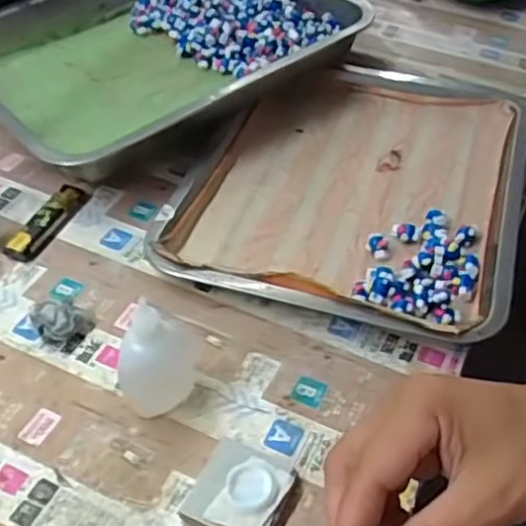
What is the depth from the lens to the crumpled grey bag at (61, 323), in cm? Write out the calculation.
Edge pixels: (30, 321), (94, 321)
Real span across the view ≈ 4.2 cm
Apparent span = 94 - 30 = 64 px
Focal length ≈ 680 px
Distance = focal length × real span / apparent span = 680 × 4.2 / 64 = 44.6 cm
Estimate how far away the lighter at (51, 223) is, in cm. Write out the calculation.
Edge pixels: (80, 188), (12, 258)
Real span across the view ≈ 7.6 cm
Apparent span = √((80 - 12)² + (258 - 188)²) = 98 px
Distance = focal length × real span / apparent span = 680 × 7.6 / 98 = 52.7 cm
